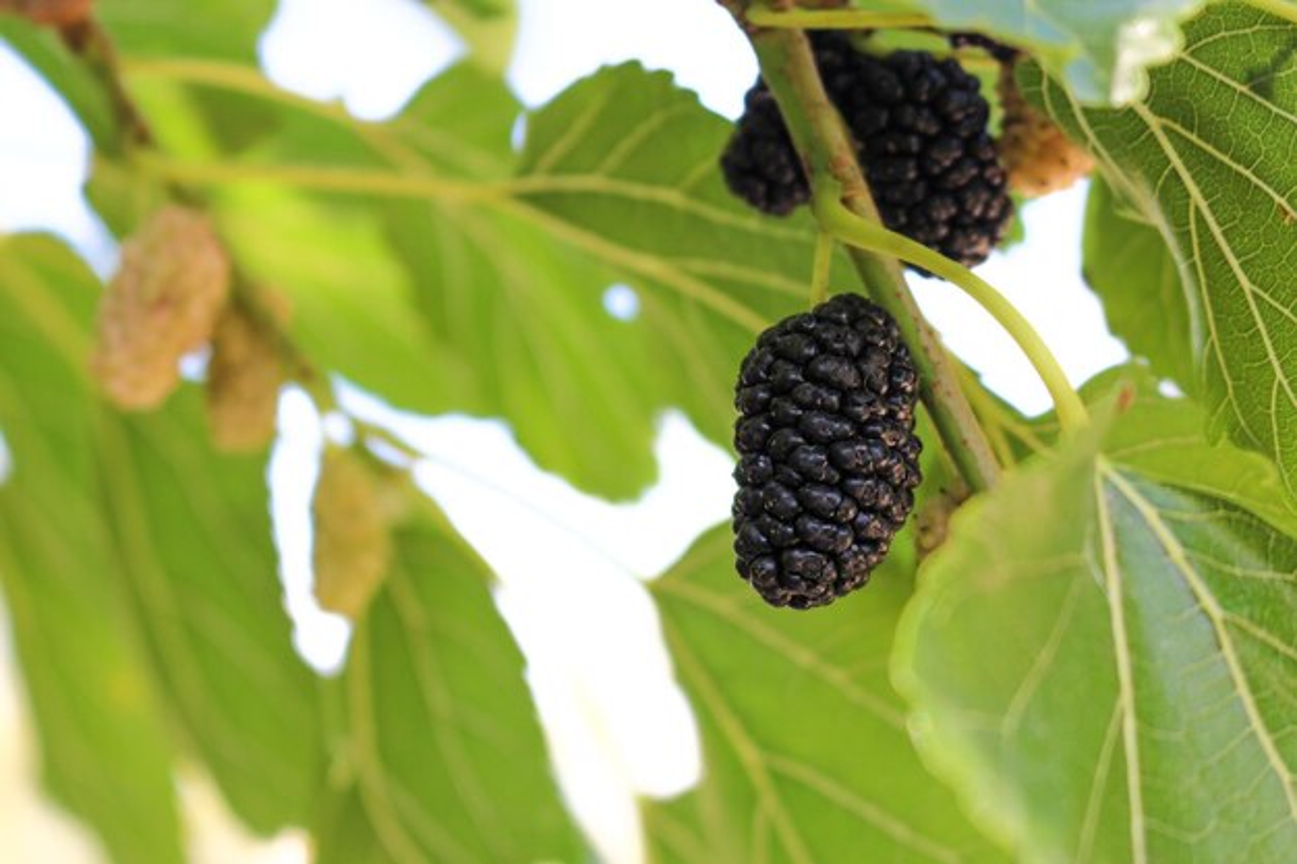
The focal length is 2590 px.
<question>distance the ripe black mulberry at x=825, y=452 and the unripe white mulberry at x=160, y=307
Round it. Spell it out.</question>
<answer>ten centimetres</answer>
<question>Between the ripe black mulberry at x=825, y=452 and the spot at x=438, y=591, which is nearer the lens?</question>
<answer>the ripe black mulberry at x=825, y=452</answer>
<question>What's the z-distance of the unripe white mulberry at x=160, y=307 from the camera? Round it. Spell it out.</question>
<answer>twenty-eight centimetres</answer>
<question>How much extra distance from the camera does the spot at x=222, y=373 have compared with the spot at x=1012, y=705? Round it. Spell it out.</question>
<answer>ten centimetres</answer>
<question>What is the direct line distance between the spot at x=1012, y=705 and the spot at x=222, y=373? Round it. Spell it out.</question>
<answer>thirteen centimetres</answer>
